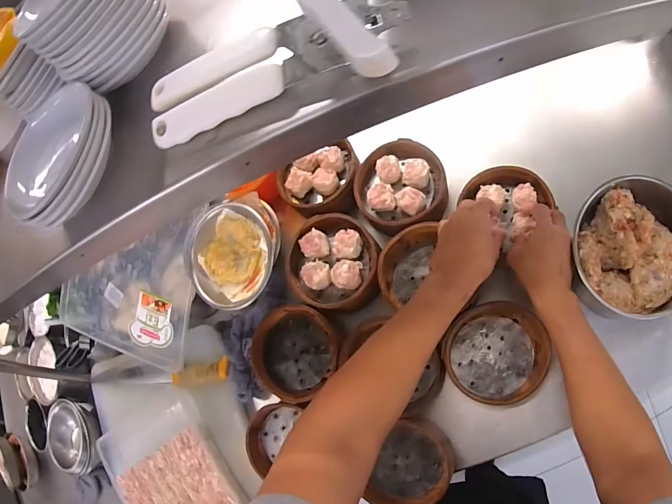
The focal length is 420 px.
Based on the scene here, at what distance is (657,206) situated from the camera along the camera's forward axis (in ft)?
1.637

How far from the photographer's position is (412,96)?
0.233 meters

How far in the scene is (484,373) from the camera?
1.749 feet

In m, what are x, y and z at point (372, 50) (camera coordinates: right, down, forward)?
(0.014, -0.094, 0.178)

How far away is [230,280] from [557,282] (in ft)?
1.566

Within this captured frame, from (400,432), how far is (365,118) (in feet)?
1.511

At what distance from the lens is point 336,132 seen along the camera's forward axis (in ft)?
0.833

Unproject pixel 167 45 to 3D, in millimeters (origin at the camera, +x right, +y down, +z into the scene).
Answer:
(-156, -170, 308)

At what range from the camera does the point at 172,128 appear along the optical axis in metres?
0.246

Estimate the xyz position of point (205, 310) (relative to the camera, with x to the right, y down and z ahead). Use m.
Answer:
(-0.237, 0.105, 0.714)

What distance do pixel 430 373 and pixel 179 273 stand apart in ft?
1.402

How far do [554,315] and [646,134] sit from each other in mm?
460

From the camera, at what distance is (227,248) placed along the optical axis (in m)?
0.656

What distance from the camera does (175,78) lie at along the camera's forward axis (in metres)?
0.245

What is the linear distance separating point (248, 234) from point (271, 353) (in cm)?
20.4

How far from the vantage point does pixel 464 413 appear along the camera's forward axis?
59.2 centimetres

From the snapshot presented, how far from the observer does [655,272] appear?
1.429 feet
